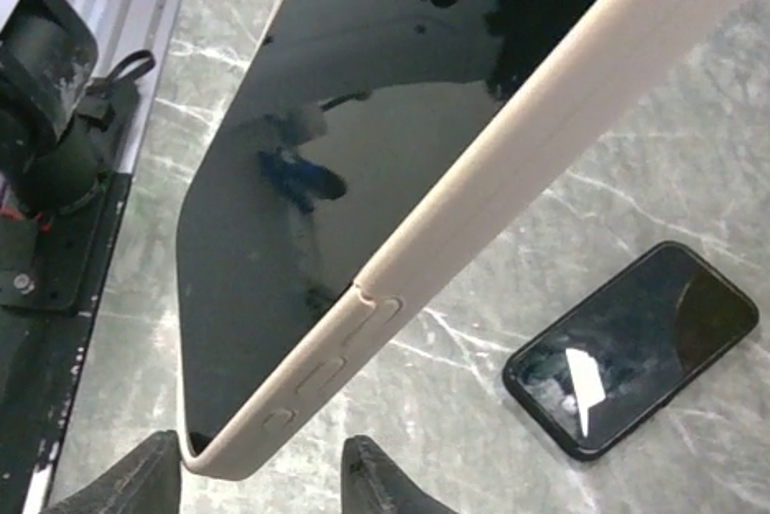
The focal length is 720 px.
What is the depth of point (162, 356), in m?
0.46
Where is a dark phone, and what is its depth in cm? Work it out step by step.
Position in the image: (617, 356)
Endpoints: (590, 295), (672, 398)
Size in pixels = sqrt((672 - 590)**2 + (398 - 295)**2) = 132 px
Real size ~ 7.6 cm
Distance = focal length * real size / size in pixels = 720 * 7.6 / 132 = 41.5 cm
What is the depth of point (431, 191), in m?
0.08
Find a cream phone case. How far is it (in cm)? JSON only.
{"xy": [662, 7], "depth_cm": 6.3}
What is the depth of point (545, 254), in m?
0.46
